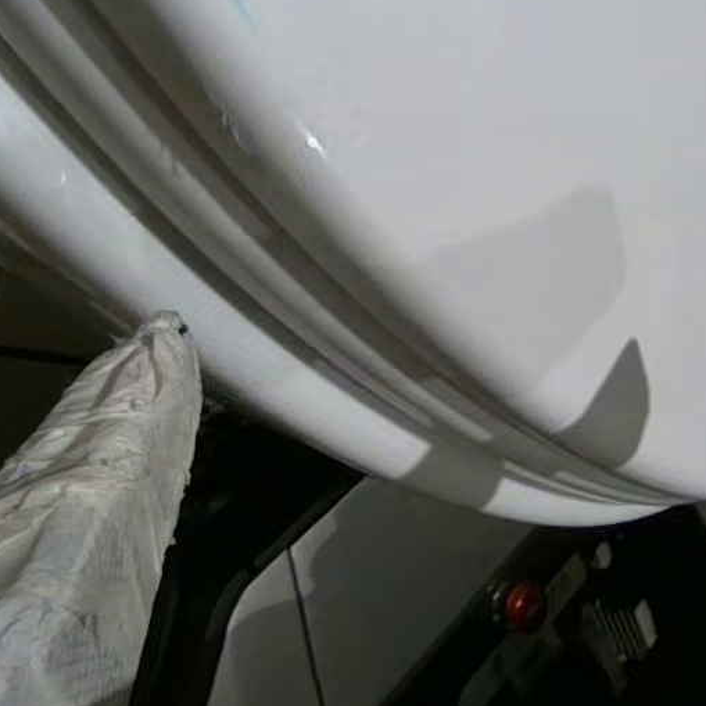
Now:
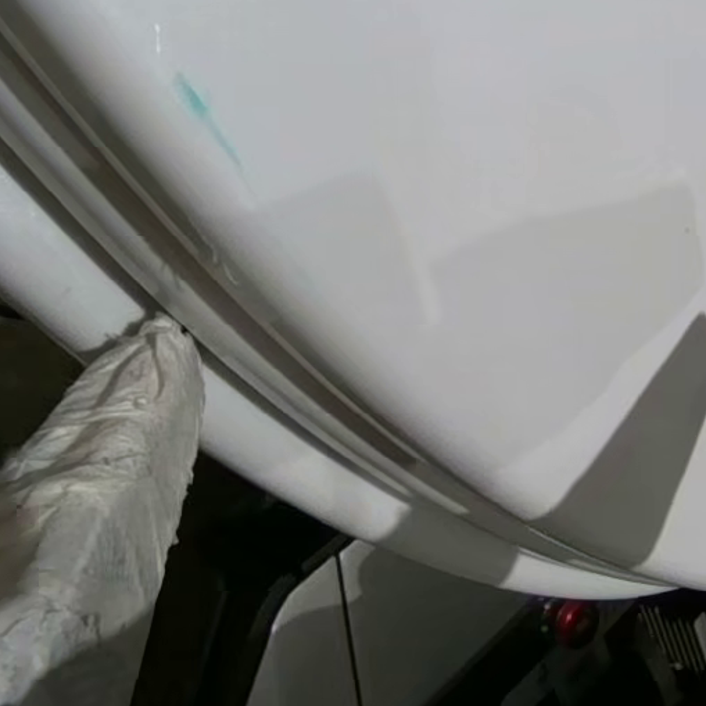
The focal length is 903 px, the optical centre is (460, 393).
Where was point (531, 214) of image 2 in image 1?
[508, 107]
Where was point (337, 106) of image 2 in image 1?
out of view
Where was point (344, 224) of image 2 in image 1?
[345, 98]
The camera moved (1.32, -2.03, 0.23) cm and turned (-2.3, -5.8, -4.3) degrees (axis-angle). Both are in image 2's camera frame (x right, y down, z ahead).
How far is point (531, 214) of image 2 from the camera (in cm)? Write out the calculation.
Same point in image 1: (508, 107)
Lens distortion: small
Without the rotation = (508, 107) rotated by (2.3, 5.8, 4.3) degrees = (625, 71)
Shift in y = 71 - 214 = -143 px
Pixels from centre = 71 - 393 = -322 px
Depth = (focal length * move down - pixels from centre * move ahead) / shift = (903 * (-2.03) - (-322) * 0.23) / (-143) = (-1833.09 - (-74.06)) / (-143) = -1759.03 / (-143) = 12.3 cm
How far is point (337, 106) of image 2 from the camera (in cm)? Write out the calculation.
Same point in image 1: out of view, so can't triangulate
Depth by eye ≈ 10.1 cm
